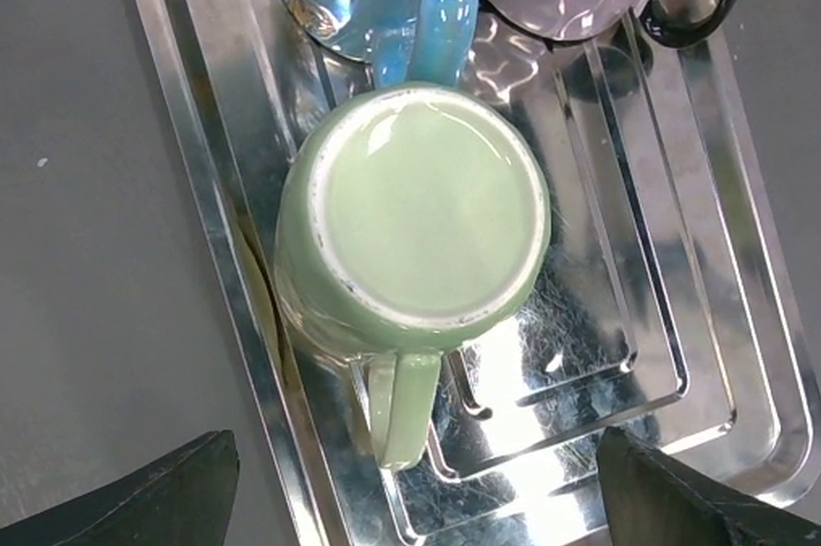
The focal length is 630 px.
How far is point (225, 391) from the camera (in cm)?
25.5
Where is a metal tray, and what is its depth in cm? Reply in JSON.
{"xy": [658, 328], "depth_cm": 30.1}
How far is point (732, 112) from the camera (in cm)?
30.6
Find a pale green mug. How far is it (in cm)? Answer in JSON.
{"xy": [414, 220], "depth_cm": 18.3}
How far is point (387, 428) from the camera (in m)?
0.216
